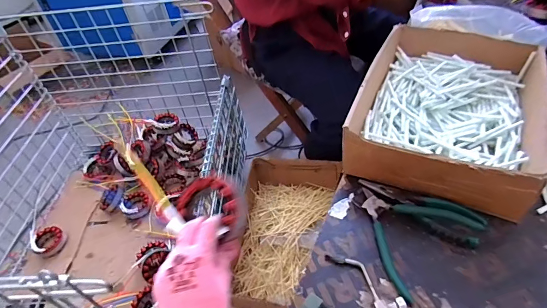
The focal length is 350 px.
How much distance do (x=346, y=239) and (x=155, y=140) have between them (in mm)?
899

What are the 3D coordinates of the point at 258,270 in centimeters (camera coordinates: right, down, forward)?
(-3.3, 26.8, 81.1)

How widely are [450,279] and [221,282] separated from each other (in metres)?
0.258

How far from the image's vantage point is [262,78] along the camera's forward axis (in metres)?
1.072

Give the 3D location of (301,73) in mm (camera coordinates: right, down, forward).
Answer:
(79, -226, 980)

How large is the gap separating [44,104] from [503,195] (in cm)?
126.1

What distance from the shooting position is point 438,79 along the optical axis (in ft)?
1.926

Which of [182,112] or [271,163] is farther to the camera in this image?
[182,112]

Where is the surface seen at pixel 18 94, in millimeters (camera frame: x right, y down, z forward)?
(-743, -174, 1049)

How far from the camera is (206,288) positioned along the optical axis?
342 millimetres

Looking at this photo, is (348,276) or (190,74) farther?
(190,74)

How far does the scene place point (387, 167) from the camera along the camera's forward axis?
1.553 feet

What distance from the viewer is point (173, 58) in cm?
107.9

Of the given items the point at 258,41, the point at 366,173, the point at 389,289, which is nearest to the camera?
the point at 389,289

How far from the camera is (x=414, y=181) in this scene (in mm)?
464

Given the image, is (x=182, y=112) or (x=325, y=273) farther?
(x=182, y=112)

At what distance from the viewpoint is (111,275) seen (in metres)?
0.928

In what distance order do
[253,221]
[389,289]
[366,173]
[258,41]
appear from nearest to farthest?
[389,289], [366,173], [253,221], [258,41]

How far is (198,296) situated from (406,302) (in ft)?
0.730

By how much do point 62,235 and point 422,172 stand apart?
1027 millimetres

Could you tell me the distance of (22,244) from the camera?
1.057m

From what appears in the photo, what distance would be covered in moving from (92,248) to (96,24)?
626 millimetres

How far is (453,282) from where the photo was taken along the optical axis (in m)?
0.393
